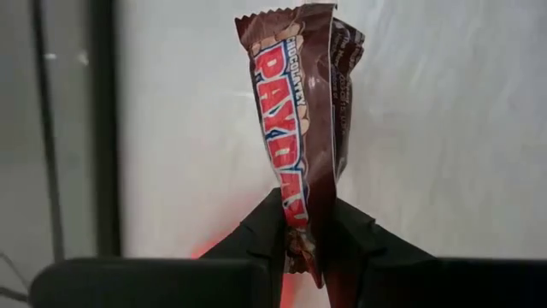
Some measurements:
What's the camera depth reading for the surface at (84, 235)? 11.4 in
Tell me how far into the scene the surface at (320, 143) sits, measured from the camera. 2.9 in
the surface at (320, 105) or the surface at (108, 20) nearer to camera the surface at (320, 105)
